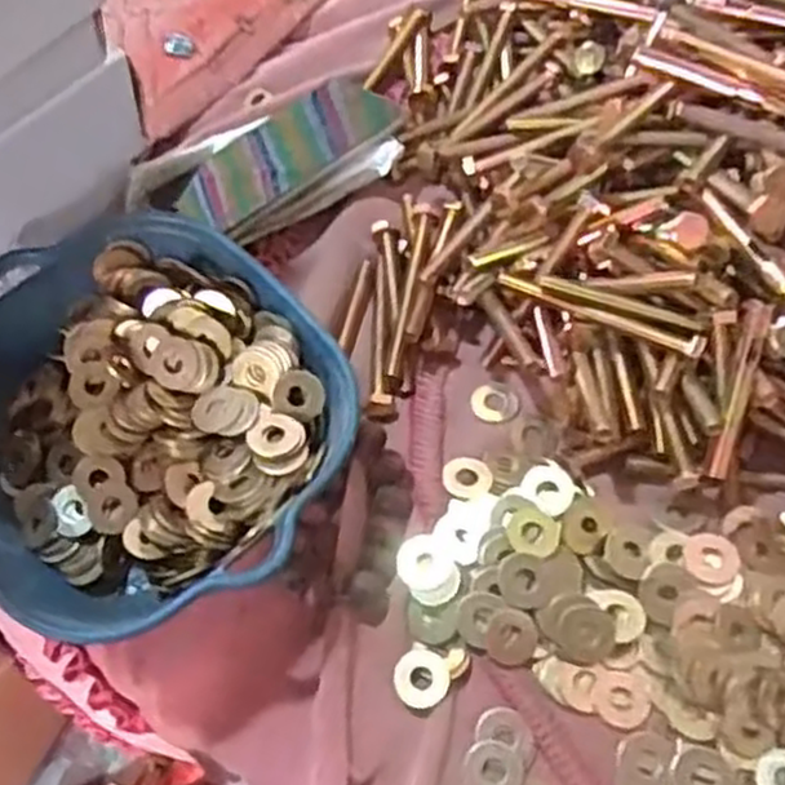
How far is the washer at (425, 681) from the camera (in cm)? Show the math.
Edge pixels: (419, 644), (419, 710)
Physical size ≈ 3.0 cm
Apparent size = 710 - 644 = 66 px
Focal length ≈ 940 px
Depth = focal length · physical size / apparent size = 940 · 3.0 / 66 = 42.7 cm
